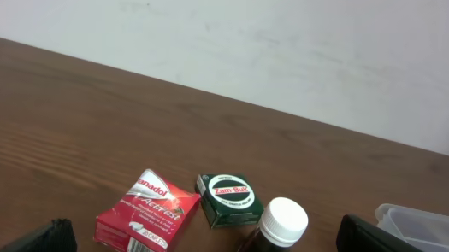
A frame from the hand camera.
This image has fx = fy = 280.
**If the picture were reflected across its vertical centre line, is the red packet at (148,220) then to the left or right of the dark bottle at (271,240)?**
Right.

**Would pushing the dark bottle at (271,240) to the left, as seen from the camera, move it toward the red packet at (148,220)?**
Yes.

